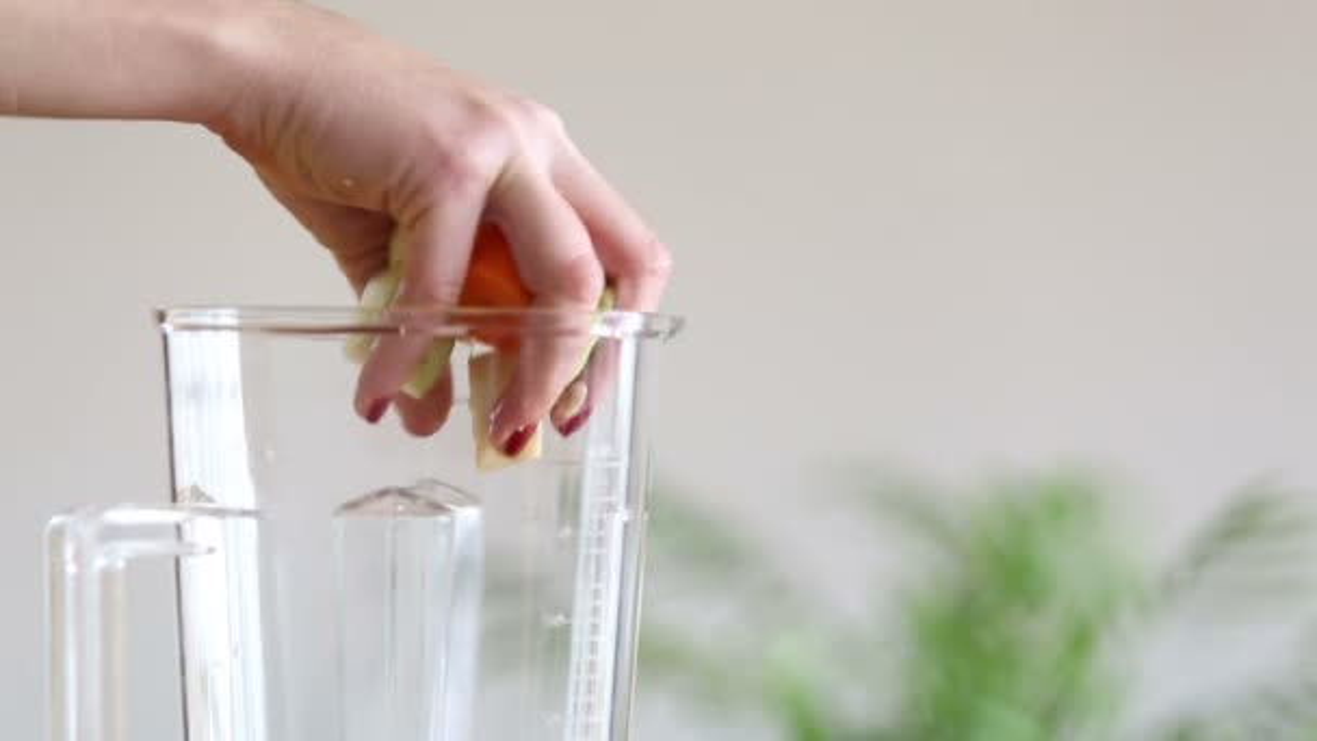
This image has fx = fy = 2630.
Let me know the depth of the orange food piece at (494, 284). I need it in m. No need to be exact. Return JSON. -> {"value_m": 0.75}
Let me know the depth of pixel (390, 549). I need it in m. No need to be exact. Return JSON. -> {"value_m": 0.72}
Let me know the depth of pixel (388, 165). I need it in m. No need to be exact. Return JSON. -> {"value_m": 0.74}
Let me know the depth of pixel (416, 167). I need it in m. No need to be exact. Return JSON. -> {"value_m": 0.74}
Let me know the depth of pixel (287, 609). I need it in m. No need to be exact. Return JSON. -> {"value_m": 0.71}
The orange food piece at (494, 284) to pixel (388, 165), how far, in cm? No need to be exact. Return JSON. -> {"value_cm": 5}
